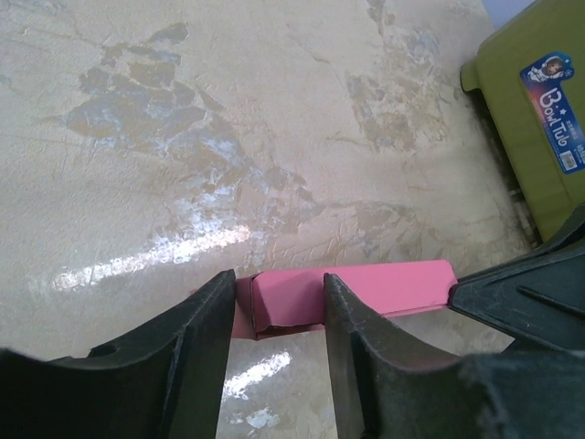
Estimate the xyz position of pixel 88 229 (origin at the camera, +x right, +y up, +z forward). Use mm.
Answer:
(-111, -3, 186)

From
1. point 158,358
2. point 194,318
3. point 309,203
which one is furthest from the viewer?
point 309,203

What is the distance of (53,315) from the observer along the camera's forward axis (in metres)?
0.168

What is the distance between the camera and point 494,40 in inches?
16.03

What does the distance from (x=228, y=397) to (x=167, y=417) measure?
140 mm

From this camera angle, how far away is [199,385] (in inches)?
3.75

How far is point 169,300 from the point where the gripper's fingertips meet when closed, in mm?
82

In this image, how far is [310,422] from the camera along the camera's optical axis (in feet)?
0.719

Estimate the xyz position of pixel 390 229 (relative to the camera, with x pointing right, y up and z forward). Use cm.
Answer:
(7.9, -0.6, 30.5)

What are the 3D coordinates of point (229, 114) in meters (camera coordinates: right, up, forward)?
(-0.049, 0.077, 0.253)

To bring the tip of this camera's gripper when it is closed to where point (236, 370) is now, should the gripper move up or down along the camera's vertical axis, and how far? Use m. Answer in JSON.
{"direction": "down", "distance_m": 0.061}

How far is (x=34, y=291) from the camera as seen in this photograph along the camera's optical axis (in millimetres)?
167

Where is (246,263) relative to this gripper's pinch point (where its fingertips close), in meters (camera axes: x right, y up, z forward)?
(-0.025, -0.002, 0.079)

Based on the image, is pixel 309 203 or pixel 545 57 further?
pixel 545 57

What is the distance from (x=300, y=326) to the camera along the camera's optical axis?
0.142 m

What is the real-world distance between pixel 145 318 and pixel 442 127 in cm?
35.5

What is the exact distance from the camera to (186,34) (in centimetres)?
25.3

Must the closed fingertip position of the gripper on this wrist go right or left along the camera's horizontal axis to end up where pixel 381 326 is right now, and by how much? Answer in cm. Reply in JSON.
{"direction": "right", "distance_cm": 2.9}

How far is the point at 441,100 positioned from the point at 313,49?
18.0cm

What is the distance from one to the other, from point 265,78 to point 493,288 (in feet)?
0.715

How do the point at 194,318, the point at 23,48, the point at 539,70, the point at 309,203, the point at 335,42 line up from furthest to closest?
the point at 539,70 > the point at 335,42 > the point at 309,203 > the point at 23,48 > the point at 194,318

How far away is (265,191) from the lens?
250mm

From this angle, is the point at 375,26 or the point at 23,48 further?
the point at 375,26

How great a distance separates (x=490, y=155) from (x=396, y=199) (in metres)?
0.199

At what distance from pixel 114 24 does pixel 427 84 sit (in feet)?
1.055

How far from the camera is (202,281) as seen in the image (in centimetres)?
20.9
